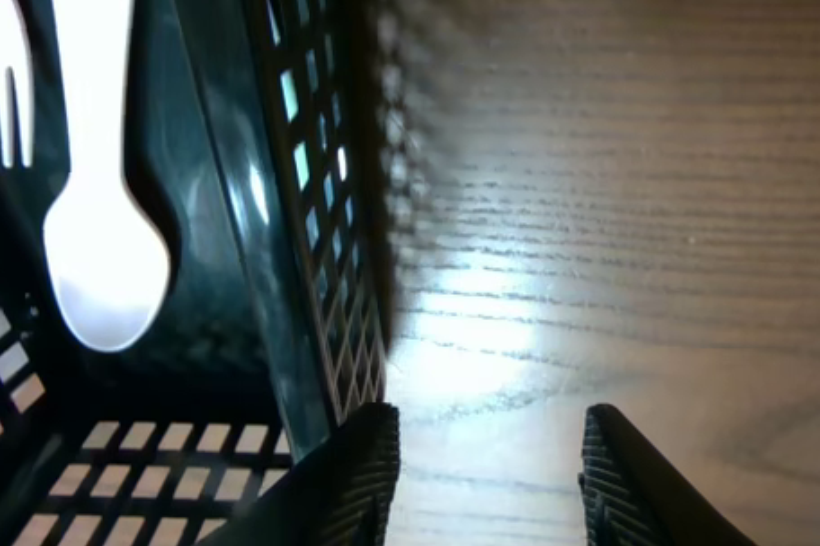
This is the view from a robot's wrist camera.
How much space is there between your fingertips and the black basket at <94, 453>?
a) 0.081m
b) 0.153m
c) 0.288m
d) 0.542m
b
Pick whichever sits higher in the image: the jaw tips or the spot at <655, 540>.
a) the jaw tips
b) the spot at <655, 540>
a
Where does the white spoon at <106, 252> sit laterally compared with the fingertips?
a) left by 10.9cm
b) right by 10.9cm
a
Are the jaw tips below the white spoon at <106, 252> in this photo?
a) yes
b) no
a
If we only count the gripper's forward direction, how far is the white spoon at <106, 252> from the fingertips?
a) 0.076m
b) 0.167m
a
